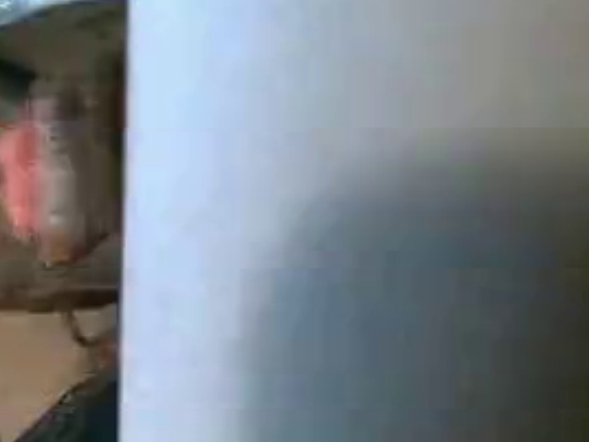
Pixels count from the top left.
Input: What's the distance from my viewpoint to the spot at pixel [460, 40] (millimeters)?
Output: Somewhere near 45 millimeters.
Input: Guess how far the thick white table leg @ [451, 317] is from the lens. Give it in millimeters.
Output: Somewhere near 48 millimeters.
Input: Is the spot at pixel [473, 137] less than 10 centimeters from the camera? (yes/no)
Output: yes
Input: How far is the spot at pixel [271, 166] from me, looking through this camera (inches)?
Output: About 1.9 inches from the camera.
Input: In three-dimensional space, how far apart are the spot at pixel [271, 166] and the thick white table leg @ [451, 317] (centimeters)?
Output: Around 1.3 centimeters.
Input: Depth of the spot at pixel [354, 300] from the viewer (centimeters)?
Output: It's roughly 4.9 centimeters from the lens.
